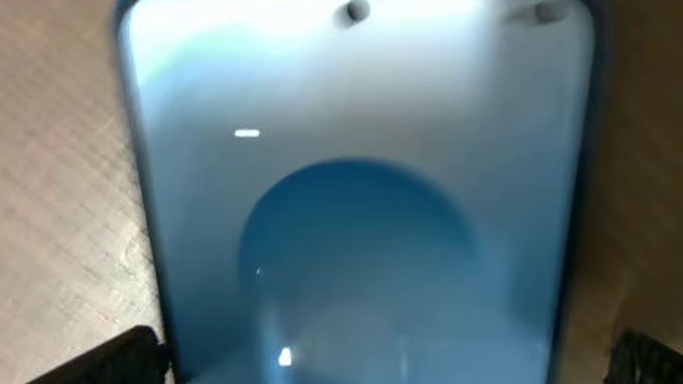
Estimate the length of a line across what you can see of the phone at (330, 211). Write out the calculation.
Physical size ~ 8.2 cm
Opposite edges: (146, 211), (576, 211)
Size in the image = 576 - 146 = 430 px
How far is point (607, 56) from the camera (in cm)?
8.2
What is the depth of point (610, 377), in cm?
9.7
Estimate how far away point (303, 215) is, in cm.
8.9
